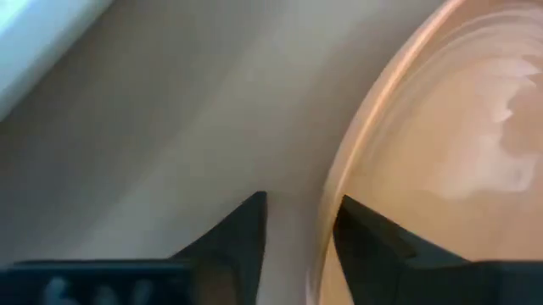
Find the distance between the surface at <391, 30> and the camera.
Estimated at 12.1 cm.
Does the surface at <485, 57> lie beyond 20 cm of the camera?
no
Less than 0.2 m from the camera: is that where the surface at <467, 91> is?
yes
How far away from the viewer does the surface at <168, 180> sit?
It's roughly 10.1 cm from the lens.
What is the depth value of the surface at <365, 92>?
It's roughly 12.1 cm from the lens.
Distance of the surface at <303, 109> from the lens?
11.4 cm.
